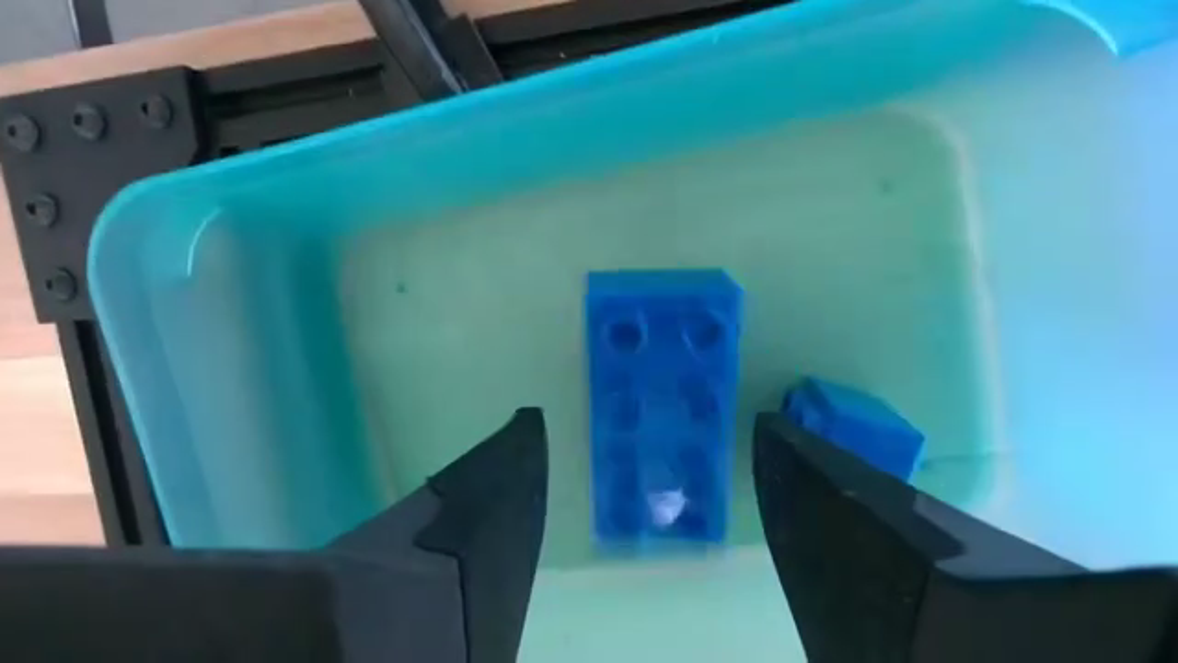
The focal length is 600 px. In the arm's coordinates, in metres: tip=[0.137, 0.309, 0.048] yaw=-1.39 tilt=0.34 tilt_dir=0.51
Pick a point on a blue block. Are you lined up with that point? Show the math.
Blue block: pixel (659, 314)
Spot straight below the gripper: (652, 417)
Gap right in the image ≈ 0.002 m
Gap up in the image ≈ 0.023 m
Image right, in the arm's axes = (cos(yaw), sin(yaw)) = (cos(-1.39), sin(-1.39)) = (0.180, -0.984)
Image up, in the arm's axes = (-sin(yaw), cos(yaw)) = (0.984, 0.180)
Move = gap right × image right + gap up × image up = 0.002 × (0.180, -0.984) + 0.023 × (0.984, 0.180) = (0.023, 0.002) m
Target = tip + move = (0.137, 0.309) + (0.023, 0.002) = (0.160, 0.311) m
Length of the move = √(0.023² + 0.002²) = 0.023 m
Lined up (within 0.02 m)? 0.023 ≥ 0.02, so no
